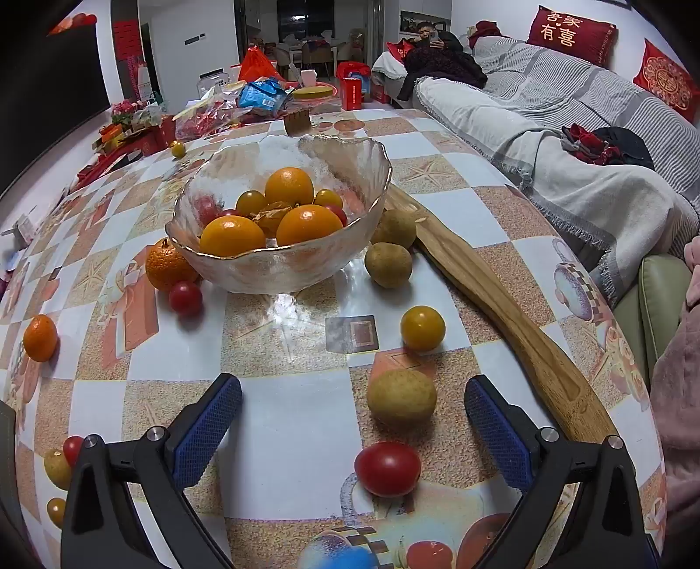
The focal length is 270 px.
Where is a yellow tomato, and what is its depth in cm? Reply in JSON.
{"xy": [423, 328], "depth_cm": 11.2}
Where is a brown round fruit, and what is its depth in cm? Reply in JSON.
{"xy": [401, 397], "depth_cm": 9.2}
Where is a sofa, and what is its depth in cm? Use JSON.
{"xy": [543, 157], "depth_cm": 60.7}
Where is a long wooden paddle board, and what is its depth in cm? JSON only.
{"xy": [494, 298], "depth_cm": 12.9}
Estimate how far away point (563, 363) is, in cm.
10.2
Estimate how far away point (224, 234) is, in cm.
12.3
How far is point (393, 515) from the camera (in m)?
0.080
